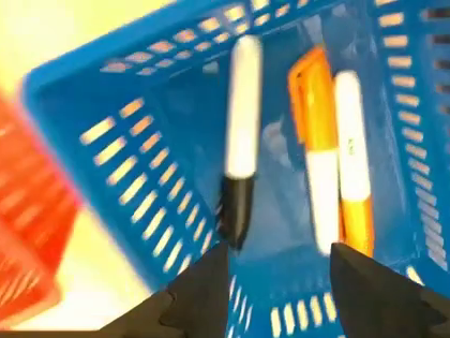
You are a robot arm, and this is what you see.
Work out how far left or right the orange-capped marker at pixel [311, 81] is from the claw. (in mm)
13 mm right.
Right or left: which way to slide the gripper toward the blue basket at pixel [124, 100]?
Pretty sure it's left.
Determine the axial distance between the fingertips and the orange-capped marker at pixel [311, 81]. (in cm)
Approx. 3.6 cm.
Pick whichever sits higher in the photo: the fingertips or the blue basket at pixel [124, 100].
The blue basket at pixel [124, 100] is higher in the photo.
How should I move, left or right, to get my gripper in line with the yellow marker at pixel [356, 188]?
That's right.
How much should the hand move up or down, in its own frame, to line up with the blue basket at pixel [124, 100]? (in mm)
It's 44 mm up.
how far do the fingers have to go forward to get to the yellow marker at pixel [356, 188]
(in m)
0.038 m ahead.
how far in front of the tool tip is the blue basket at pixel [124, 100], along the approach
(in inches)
About 1.1 in along the axis.
